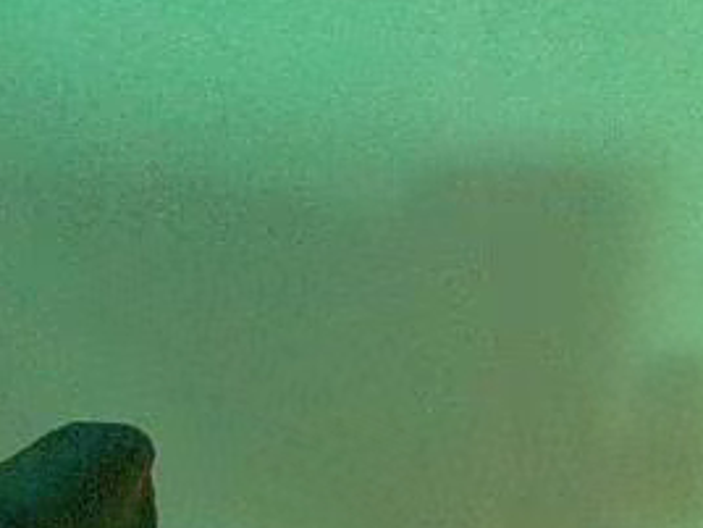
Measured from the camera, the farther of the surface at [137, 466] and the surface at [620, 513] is the surface at [620, 513].
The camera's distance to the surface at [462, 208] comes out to 20.8 cm.
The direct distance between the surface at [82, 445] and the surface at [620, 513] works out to 16.4 cm.
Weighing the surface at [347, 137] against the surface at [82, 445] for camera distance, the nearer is the surface at [82, 445].
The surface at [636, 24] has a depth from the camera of 18.9 cm.
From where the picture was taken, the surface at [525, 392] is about 22.2 cm away.
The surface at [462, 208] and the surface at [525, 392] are 4.3 cm apart.
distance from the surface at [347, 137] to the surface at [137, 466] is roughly 11.7 cm
